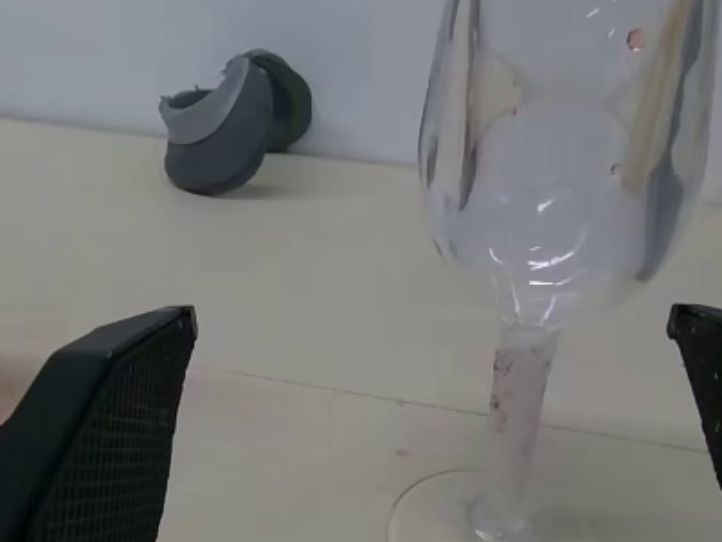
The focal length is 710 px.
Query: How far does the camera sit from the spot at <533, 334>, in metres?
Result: 0.194 m
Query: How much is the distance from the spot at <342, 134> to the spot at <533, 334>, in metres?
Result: 0.496 m
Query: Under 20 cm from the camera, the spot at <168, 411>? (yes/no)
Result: yes
